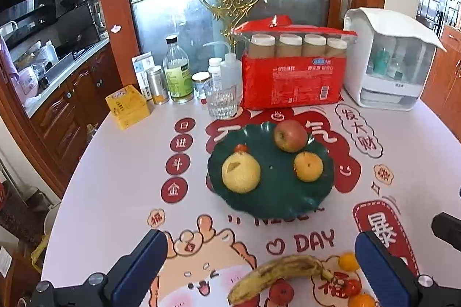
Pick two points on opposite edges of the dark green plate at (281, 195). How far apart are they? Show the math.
Physical size ~ 23.5 cm
Edge pixels: (212, 153), (330, 191)
Size in the image = sqrt((330 - 212)**2 + (191 - 153)**2) = 124 px
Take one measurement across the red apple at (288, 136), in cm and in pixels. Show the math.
Physical size ~ 6.5 cm
Edge pixels: (276, 144), (304, 128)
Size in the image = sqrt((304 - 276)**2 + (144 - 128)**2) = 32 px
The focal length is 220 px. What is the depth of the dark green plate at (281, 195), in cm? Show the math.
Distance from the camera = focal length * physical size / size in the image = 220 * 23.5 / 124 = 41.7 cm
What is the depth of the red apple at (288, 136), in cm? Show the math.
Distance from the camera = focal length * physical size / size in the image = 220 * 6.5 / 32 = 44.7 cm
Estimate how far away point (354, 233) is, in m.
0.350
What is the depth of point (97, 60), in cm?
135.1
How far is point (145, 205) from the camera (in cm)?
38.3
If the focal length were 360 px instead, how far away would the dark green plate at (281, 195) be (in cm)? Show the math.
Distance from the camera = focal length * physical size / size in the image = 360 * 23.5 / 124 = 68.2 cm
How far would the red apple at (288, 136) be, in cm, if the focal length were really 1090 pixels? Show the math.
Distance from the camera = focal length * physical size / size in the image = 1090 * 6.5 / 32 = 221.4 cm
